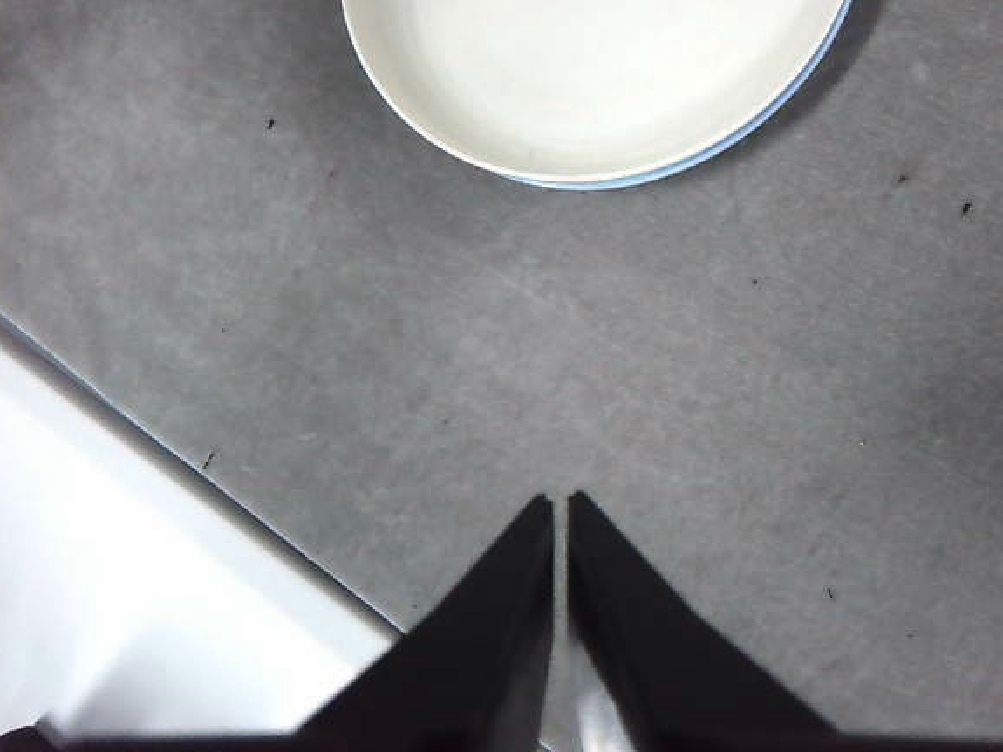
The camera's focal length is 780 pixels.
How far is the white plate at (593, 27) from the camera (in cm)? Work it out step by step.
Actual size ≈ 18.9 cm
Edge pixels: (356, 53), (825, 53)
Apparent size = 825 − 356 = 469 px
Distance from the camera = focal length × actual size ÷ apparent size = 780 × 18.9 ÷ 469 = 31.4 cm
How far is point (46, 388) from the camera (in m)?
0.385
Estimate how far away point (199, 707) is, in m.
0.340
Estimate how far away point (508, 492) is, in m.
0.319
